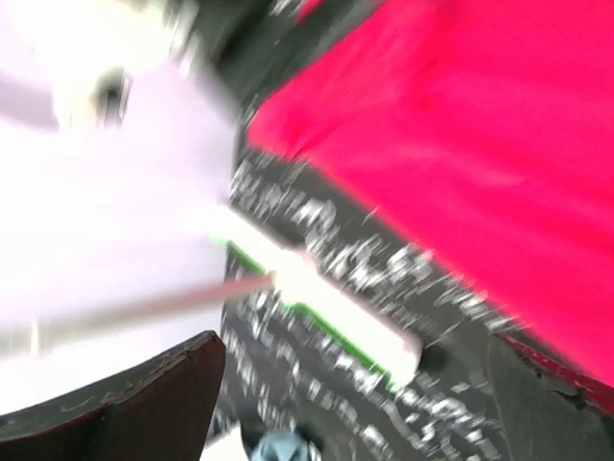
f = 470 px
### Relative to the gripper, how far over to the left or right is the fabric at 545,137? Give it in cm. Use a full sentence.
Seen from the wrist camera, the fabric at 545,137 is offset from the fingertips by 11.3 cm right.

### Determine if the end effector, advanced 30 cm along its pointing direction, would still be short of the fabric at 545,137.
no

